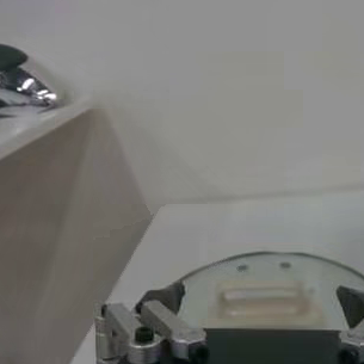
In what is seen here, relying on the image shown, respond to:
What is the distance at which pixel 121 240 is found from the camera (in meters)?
0.788

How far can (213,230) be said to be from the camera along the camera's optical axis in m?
0.601

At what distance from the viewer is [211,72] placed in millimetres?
620

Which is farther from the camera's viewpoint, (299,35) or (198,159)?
(198,159)

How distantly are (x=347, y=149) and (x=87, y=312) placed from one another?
2.093ft

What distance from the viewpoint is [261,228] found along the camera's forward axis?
580 millimetres

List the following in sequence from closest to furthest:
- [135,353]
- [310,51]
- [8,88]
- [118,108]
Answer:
[135,353]
[310,51]
[8,88]
[118,108]

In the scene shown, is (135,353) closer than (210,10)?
Yes

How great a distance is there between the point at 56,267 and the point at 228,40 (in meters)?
0.568

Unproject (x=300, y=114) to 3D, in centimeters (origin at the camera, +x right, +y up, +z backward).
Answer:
(18.9, 10.9, -61.2)

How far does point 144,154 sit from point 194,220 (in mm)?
148

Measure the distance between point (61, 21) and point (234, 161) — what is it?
0.345 metres

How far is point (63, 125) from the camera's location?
714 millimetres

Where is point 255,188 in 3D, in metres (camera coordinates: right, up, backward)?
(0.131, -0.011, -0.680)

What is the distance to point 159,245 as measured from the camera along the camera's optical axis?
596mm

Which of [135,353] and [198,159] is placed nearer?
[135,353]

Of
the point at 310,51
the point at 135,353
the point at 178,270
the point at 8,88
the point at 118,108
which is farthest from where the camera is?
the point at 118,108

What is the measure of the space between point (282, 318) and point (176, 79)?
0.413 m

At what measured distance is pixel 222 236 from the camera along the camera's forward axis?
1.906 ft

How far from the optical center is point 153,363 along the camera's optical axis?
14.7cm

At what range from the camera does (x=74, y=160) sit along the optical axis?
0.740 metres

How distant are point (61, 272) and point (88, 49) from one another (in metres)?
0.454

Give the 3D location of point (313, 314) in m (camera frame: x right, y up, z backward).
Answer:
(0.126, -0.128, -0.359)
